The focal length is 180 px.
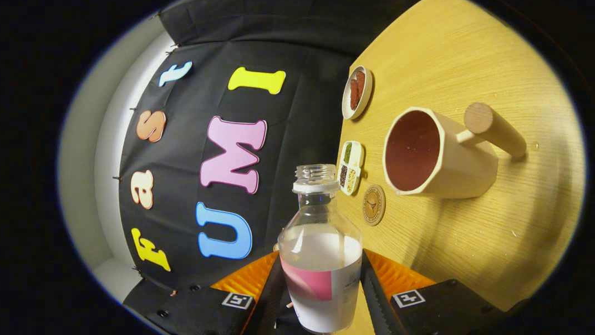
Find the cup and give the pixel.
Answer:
(436,156)

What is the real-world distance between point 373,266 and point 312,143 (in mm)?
703

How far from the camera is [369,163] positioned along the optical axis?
1.341 feet

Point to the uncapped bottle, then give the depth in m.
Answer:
(321, 248), 0.100 m

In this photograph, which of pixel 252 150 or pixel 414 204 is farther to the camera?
pixel 252 150

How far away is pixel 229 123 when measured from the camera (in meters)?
0.780

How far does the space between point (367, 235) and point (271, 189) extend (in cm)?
49.8

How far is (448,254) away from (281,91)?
34.87 inches

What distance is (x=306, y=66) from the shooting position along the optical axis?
2.671ft

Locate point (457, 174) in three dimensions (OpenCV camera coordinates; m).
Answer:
(0.119, 0.004, 0.097)

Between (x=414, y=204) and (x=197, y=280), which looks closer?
(x=414, y=204)

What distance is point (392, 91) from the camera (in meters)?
0.356

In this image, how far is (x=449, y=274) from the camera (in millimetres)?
114

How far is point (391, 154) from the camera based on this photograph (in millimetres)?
165

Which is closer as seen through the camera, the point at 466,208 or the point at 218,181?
the point at 466,208

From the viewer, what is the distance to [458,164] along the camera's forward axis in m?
0.094

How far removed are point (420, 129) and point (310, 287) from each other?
0.597ft

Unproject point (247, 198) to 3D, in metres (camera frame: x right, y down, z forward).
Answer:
(-0.220, 0.146, 0.752)

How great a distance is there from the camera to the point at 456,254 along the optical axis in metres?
0.121
